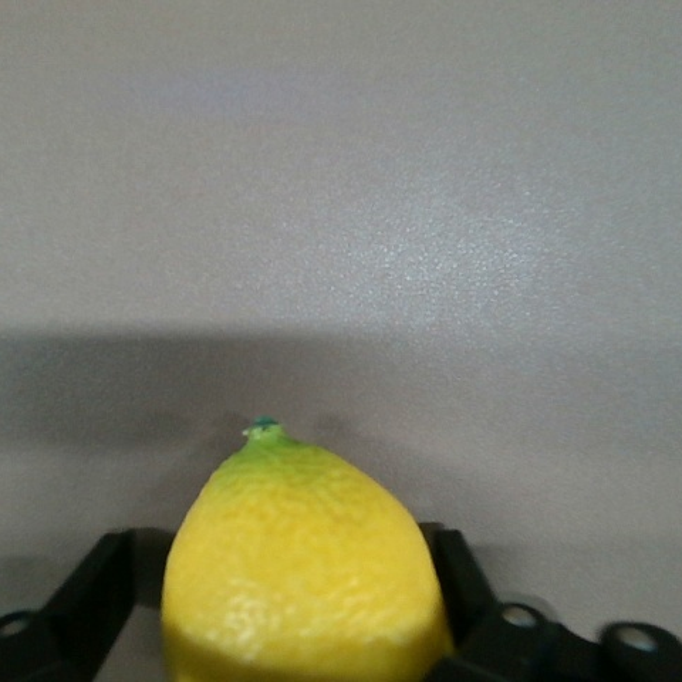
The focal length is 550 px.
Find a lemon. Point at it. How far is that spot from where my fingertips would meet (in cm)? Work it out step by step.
Where the fingertips would meet: at (283, 543), depth ~ 16.4 cm
Lemon: at (303, 578), depth ~ 9.7 cm
Ahead = object depth - fingertip depth = 9.7 - 16.4 = -6.7 cm
Right of the fingertips ~ 0.8 cm
Down from the fingertips ~ -1.8 cm
Straight-line distance = sqrt(ahead**2 + right**2 + down**2) = sqrt((-6.7)**2 + 0.8**2 + (-1.8)**2) = 7.0 cm
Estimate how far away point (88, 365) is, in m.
0.144
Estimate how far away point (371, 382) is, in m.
0.146
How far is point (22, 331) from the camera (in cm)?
14.3
